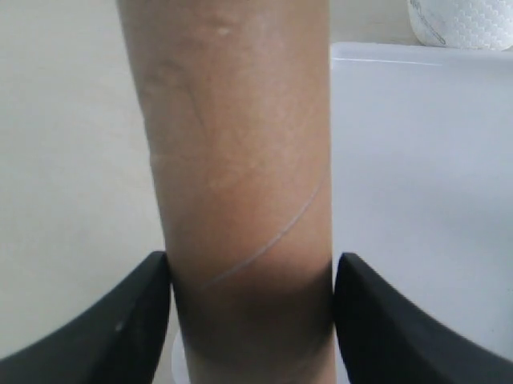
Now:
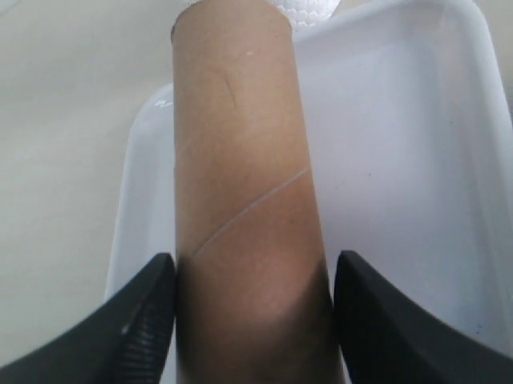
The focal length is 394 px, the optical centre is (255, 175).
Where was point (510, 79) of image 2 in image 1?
out of view
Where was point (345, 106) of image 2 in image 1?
[496, 121]
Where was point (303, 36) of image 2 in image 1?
[482, 54]
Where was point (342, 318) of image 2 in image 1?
on the gripper
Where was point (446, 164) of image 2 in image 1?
out of view
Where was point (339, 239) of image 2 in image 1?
[457, 212]
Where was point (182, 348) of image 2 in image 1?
on the gripper
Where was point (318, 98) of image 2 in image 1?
[476, 106]
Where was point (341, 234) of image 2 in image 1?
[460, 208]
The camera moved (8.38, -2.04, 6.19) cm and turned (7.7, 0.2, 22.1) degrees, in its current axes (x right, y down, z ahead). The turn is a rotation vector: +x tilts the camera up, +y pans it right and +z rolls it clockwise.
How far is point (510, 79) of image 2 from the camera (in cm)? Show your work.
In image 1: out of view, so can't triangulate
Depth by eye ≈ 14.3 cm
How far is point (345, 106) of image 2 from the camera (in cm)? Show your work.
In image 1: (496, 121)
Lens distortion: small
Corrected for the turn = (496, 121) rotated by (-7.7, -0.2, -22.1) degrees = (461, 89)
Shift in x = 461 − 345 = 116 px
Pixels from centre = 461 − 255 = 206 px
Depth = (focal length × move right − pixels from centre × move ahead) / shift = (394 × 8.38 − 206 × 6.19) / 116 = (3301.72 − 1275.14) / 116 = 2026.58 / 116 = 17.5 cm
